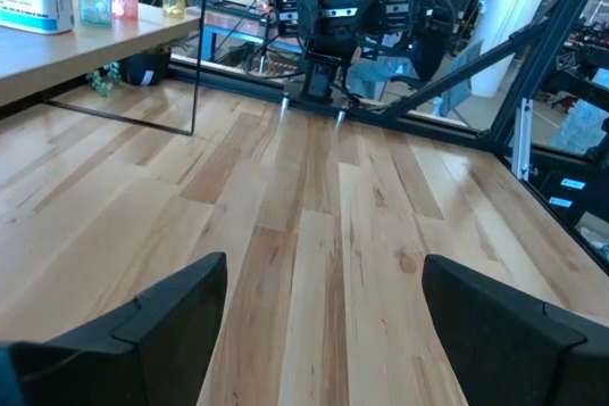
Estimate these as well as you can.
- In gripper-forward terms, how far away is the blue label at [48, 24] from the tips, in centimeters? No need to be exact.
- 16 cm.
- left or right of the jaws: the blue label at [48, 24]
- I'd say left.
